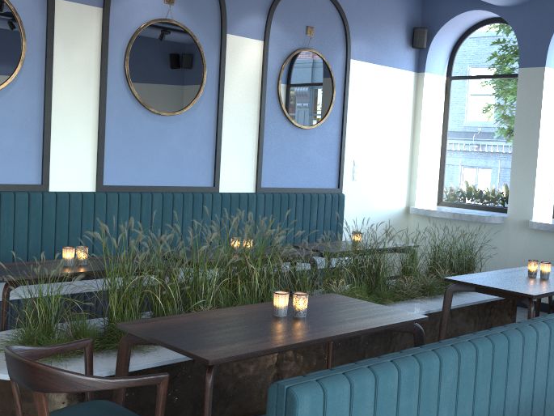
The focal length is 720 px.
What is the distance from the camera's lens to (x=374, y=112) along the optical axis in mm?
8494

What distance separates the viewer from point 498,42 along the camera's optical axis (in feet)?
28.5

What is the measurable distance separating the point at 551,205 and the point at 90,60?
5.31m

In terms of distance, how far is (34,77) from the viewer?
5.71m

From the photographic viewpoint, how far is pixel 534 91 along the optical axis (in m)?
7.83

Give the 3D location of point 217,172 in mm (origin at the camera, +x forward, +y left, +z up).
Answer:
(6972, 577, 340)

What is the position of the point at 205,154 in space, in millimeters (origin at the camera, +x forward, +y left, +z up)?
(6893, 678, 514)

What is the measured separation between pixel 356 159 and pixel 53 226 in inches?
148

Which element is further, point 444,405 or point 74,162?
point 74,162

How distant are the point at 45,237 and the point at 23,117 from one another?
96cm

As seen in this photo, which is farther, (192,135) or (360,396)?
(192,135)

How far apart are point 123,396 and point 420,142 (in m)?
6.44

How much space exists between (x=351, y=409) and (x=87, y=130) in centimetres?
456

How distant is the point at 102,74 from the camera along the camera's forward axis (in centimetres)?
607

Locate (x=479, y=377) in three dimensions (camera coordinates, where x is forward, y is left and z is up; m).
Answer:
(2.50, -0.72, -0.60)

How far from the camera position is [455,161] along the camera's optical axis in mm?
9172

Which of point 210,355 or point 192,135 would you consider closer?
point 210,355

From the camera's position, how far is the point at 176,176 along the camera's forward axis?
6692 millimetres

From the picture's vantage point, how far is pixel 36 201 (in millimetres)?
5736

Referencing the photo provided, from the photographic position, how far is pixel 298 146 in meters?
7.71

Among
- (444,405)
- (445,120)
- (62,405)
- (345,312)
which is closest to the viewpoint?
(444,405)

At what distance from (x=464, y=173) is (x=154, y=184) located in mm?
4328

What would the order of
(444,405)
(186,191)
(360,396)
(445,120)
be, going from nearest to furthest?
(360,396)
(444,405)
(186,191)
(445,120)
